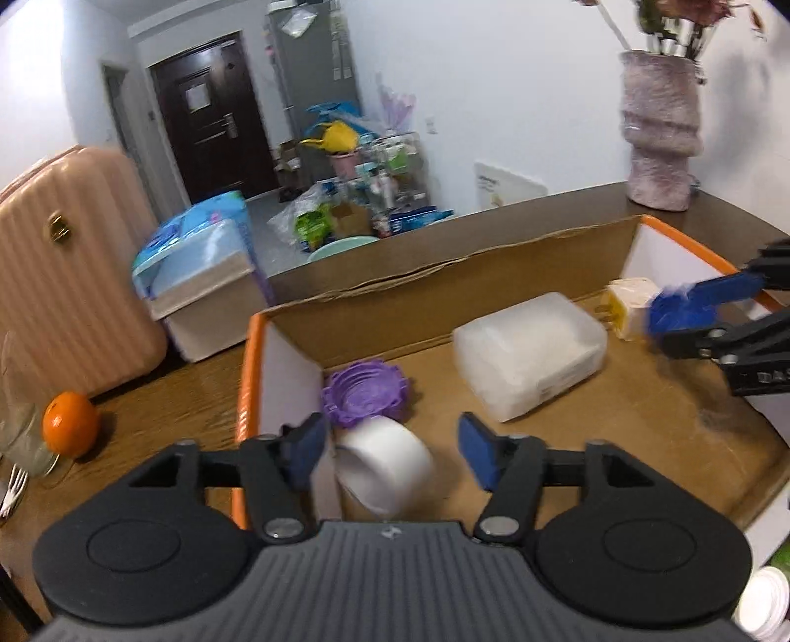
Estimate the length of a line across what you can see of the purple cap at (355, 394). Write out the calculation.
True size ≈ 5.6 cm
Opposite edges: (322, 401), (410, 384)
Size in the image = sqrt((410 - 322)^2 + (401 - 384)^2) = 90 px
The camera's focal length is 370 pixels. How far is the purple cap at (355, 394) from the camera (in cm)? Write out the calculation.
Distance = focal length * true size / size in the image = 370 * 5.6 / 90 = 23.0 cm
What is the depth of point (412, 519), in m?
0.172
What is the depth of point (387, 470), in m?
0.144
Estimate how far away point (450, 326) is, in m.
0.269
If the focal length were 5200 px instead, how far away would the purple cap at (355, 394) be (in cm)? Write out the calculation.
Distance = focal length * true size / size in the image = 5200 * 5.6 / 90 = 323.6 cm
